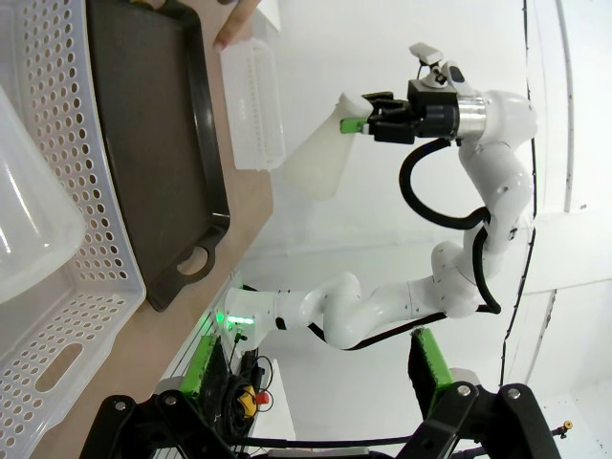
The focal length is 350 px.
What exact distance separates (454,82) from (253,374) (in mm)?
1103

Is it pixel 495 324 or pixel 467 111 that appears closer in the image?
pixel 467 111

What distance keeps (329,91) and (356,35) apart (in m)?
0.302

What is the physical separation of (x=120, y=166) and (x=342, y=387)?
203.1 centimetres

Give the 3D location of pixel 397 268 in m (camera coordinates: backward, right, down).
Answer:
(-1.817, 0.493, 0.183)

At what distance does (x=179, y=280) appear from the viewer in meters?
0.432

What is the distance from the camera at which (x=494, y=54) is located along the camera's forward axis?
129.1 cm

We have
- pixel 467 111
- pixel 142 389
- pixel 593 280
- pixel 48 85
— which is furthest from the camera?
pixel 593 280

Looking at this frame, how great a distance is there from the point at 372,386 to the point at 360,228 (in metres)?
1.017

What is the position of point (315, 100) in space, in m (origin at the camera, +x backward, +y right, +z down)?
(-1.573, 0.044, -0.637)

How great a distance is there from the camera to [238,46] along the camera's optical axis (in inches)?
24.72

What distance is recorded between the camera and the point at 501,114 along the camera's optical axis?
472 millimetres

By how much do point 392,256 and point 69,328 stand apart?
1710 millimetres

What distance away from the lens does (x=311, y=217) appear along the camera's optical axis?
70.89 inches

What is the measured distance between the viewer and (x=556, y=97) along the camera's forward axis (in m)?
1.279

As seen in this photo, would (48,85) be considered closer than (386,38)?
Yes

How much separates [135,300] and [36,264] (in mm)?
117

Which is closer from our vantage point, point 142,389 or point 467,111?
point 142,389

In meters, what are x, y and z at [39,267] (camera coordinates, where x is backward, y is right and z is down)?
(-0.149, -0.145, 0.018)

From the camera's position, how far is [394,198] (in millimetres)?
1692

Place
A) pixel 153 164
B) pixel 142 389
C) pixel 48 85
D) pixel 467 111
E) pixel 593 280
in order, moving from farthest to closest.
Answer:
pixel 593 280
pixel 467 111
pixel 153 164
pixel 142 389
pixel 48 85

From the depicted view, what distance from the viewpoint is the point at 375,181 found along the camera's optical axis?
168.0cm

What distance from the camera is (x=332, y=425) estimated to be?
2.192 meters
